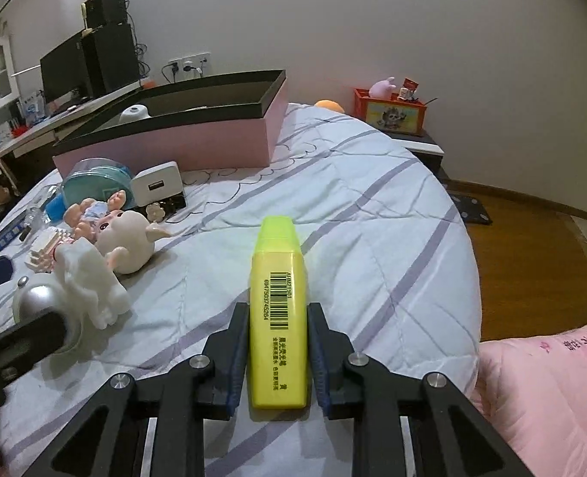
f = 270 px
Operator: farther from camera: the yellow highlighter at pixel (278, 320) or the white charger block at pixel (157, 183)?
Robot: white charger block
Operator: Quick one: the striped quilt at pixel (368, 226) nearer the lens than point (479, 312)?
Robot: No.
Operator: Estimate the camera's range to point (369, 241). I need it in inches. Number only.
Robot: 6.0
